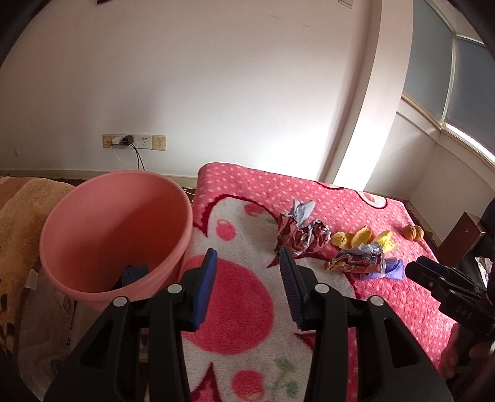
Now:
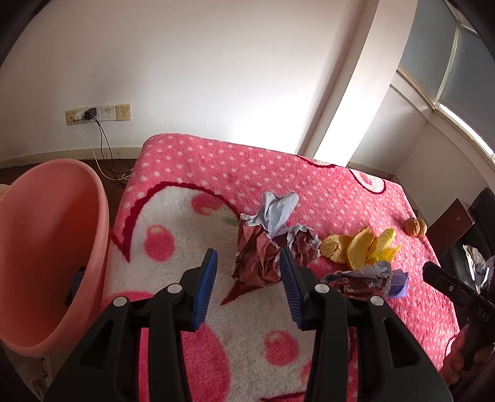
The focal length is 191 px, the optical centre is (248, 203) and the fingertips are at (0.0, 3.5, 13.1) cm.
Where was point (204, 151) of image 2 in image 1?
[249, 176]
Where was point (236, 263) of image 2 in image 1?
[277, 240]
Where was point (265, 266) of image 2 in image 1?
[296, 241]
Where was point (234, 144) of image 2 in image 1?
[268, 172]
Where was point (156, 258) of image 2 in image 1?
[224, 238]
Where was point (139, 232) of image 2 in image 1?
[212, 222]
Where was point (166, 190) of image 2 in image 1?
[227, 199]
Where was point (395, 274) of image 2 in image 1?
[389, 258]
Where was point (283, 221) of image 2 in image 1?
[305, 217]
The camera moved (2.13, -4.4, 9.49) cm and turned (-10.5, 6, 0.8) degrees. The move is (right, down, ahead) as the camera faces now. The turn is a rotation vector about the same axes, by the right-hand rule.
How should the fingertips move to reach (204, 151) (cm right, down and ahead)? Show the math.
Same point in image 1: (249, 176)
Lens distortion: small
Corrected for the turn = (249, 176) rotated by (10.5, -6, -0.8) degrees = (228, 139)
Disparity in x = 228 - 204 = 24 px
Pixels from centre = 228 - 248 = -20 px
Depth = (focal length * move right - pixels from centre * move ahead) / disparity = (191 * 2.13 - (-20) * 9.49) / 24 = (406.83 - (-189.8)) / 24 = 596.63 / 24 = 24.9 cm
Right of the camera ~ -5.9 cm
Down from the camera ~ -7.1 cm
Offset = (right, down, depth) - fingertips = (-5.9, -7.1, 24.9) - (0.0, 3.5, 13.1) = (-5.9, -10.6, 11.8) cm
Between the fingers? no
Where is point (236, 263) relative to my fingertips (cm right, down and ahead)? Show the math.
Same point in image 1: (277, 240)
Lens distortion: small
Corrected for the turn = (277, 240) rotated by (10.5, -6, -0.8) degrees = (257, 204)
Disparity in y = 204 - 263 = -59 px
Pixels from centre = 204 - 203 = 1 px
Depth = (focal length * move down - pixels from centre * move ahead) / disparity = (191 * (-4.4) - 1 * 9.49) / (-59) = (-840.4 - 9.49) / (-59) = -849.89 / (-59) = 14.4 cm
Right of the camera = (x - centre x) * depth / focal length = (236 - 248) * 14.4 / 191 = -0.9 cm
Down from the camera = (y - centre y) * depth / focal length = (263 - 203) * 14.4 / 191 = 4.5 cm
Offset = (right, down, depth) - fingertips = (-0.9, 4.5, 14.4) - (0.0, 3.5, 13.1) = (-0.9, 1.0, 1.3) cm
Between the fingers? maybe
